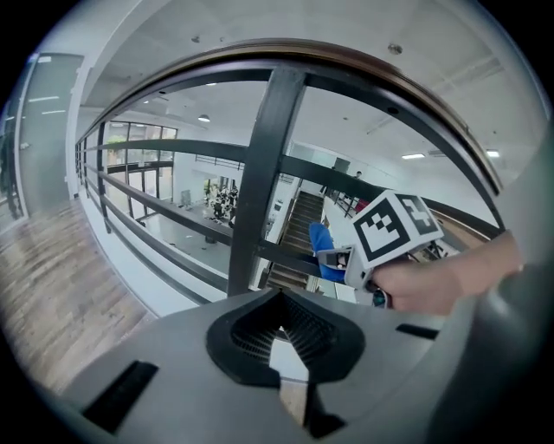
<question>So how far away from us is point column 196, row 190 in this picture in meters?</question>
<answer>7.67 meters</answer>
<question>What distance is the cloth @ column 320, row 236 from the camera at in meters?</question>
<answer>0.29 meters</answer>
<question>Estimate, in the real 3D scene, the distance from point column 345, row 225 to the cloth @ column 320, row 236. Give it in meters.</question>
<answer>2.81 meters</answer>
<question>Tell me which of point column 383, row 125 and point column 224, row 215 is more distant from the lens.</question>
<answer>point column 224, row 215</answer>
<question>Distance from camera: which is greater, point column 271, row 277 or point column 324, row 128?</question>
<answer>point column 324, row 128</answer>
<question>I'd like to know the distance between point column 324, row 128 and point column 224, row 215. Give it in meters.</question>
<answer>6.47 meters</answer>
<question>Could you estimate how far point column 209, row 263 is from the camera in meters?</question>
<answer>4.11 meters</answer>
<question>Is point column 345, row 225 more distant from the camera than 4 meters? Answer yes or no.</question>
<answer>no</answer>
